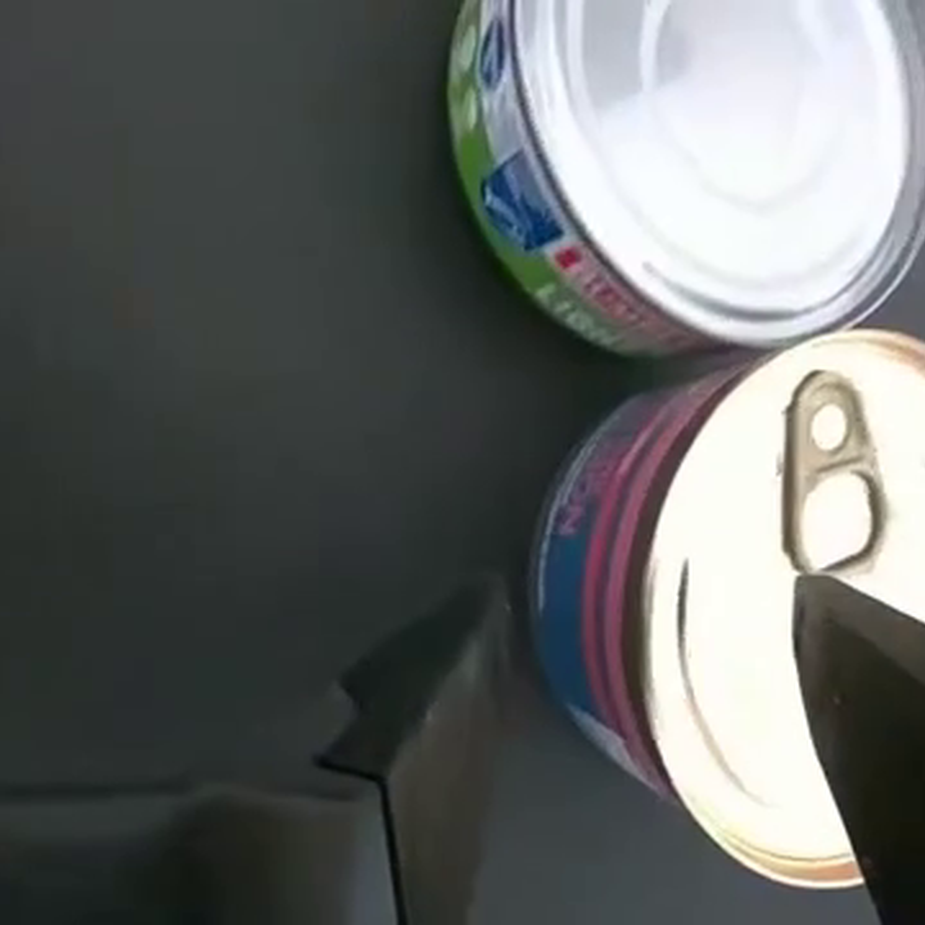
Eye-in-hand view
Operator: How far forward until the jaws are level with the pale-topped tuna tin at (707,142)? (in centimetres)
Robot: 3.7 cm
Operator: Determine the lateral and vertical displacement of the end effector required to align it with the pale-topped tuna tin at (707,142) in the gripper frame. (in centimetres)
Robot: 0.9 cm to the right; 5.8 cm up
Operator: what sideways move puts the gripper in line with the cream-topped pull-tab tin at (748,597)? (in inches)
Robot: 0.5 in to the right
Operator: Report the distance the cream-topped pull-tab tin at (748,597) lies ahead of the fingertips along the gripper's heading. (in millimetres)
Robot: 6 mm
